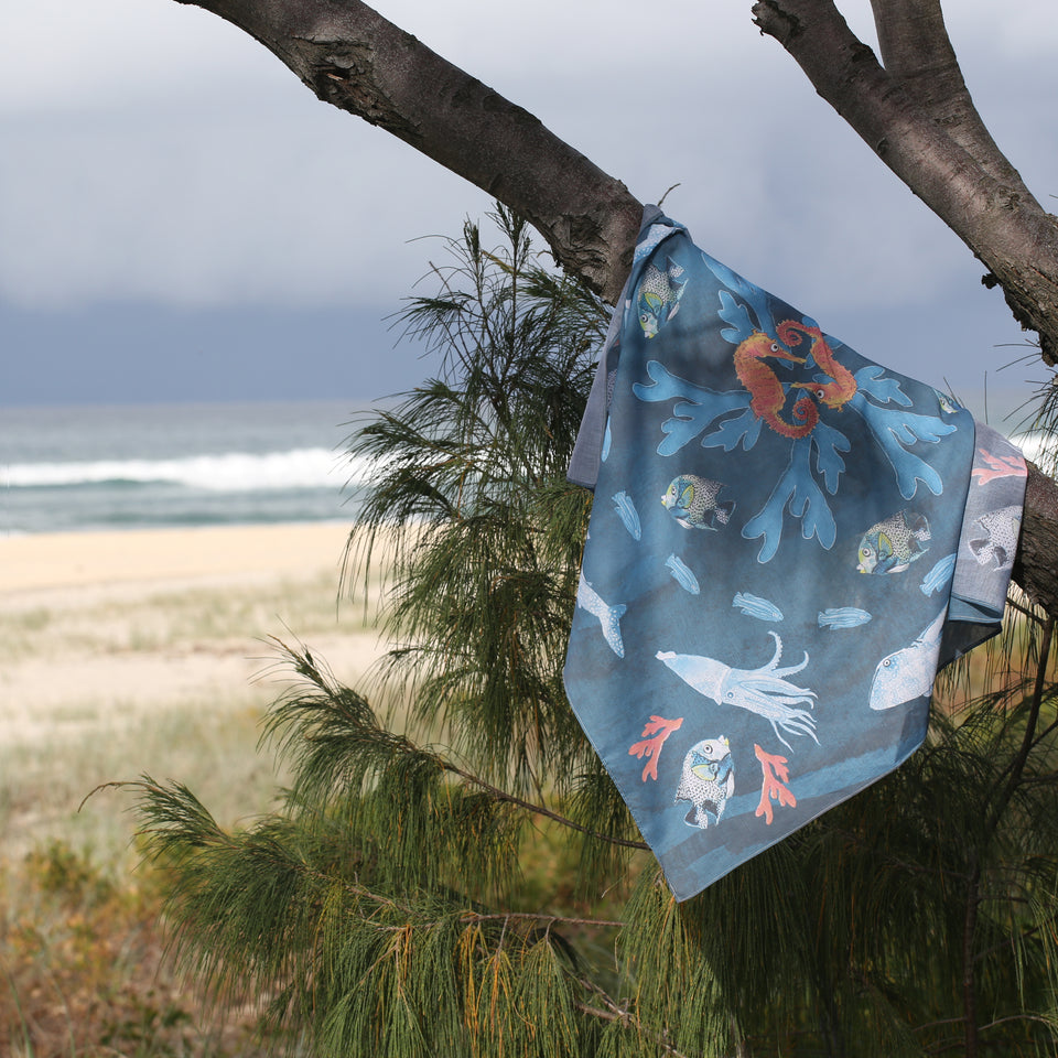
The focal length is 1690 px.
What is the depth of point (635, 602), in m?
1.664
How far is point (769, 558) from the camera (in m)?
1.671
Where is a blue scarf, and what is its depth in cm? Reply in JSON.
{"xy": [768, 560], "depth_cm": 167.1}
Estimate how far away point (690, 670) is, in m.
1.653
